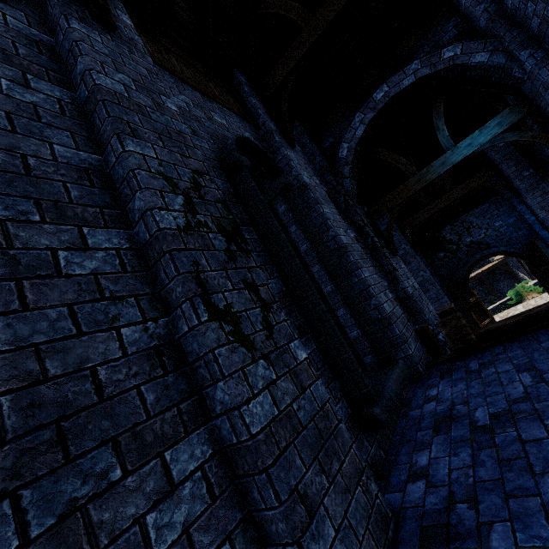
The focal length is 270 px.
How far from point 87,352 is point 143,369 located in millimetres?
317

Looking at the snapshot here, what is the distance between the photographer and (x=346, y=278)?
427cm

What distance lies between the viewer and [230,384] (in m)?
1.69

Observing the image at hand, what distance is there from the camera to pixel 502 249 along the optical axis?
1338 cm

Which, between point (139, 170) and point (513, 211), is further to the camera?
point (513, 211)

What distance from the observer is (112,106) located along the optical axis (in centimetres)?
228

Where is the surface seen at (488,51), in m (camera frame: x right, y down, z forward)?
(4.81, -5.02, 6.17)

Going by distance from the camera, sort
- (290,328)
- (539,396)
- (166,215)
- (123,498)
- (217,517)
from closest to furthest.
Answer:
1. (123,498)
2. (217,517)
3. (166,215)
4. (290,328)
5. (539,396)

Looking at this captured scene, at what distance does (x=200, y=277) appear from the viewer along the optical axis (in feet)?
6.46

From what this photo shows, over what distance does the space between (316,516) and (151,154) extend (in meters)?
2.84

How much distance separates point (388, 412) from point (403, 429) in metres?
0.74

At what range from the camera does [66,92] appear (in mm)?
2404

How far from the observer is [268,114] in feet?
20.5

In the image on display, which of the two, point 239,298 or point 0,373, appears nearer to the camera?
point 0,373

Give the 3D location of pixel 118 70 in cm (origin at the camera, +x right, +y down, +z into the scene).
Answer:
(-150, -197, 265)

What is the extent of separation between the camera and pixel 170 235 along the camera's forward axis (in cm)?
197

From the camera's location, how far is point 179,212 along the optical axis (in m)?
2.19

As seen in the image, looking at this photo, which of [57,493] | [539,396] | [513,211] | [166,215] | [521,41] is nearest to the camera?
[57,493]

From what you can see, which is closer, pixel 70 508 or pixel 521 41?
pixel 70 508

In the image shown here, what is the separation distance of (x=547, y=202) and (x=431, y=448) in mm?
12268

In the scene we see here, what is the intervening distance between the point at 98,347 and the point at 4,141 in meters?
1.49

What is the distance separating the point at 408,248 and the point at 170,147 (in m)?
12.6

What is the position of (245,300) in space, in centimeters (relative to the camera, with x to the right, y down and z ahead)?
(-23, 21, 220)
